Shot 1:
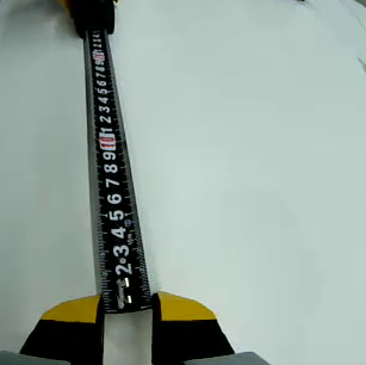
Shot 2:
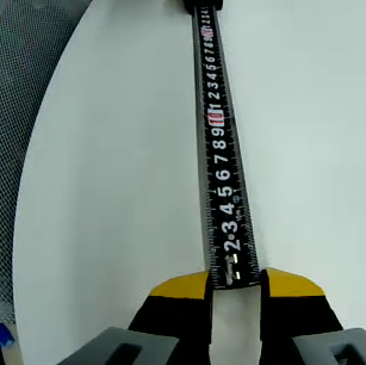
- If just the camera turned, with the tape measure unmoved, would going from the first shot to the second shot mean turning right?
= no
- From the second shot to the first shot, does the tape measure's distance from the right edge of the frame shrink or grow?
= grow
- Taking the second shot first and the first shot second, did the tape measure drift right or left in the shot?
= left
